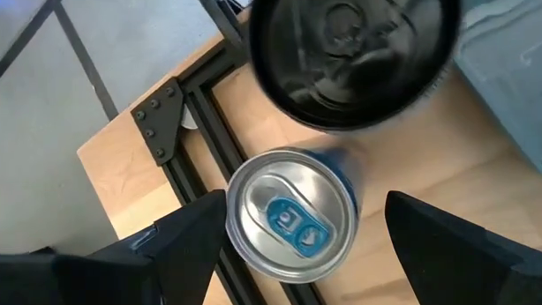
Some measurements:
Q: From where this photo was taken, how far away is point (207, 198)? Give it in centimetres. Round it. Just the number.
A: 10
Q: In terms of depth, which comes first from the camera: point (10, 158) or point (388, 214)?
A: point (388, 214)
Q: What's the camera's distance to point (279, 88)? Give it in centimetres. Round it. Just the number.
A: 9
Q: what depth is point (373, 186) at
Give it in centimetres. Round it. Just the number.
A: 23
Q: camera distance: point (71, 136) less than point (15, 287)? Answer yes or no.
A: no
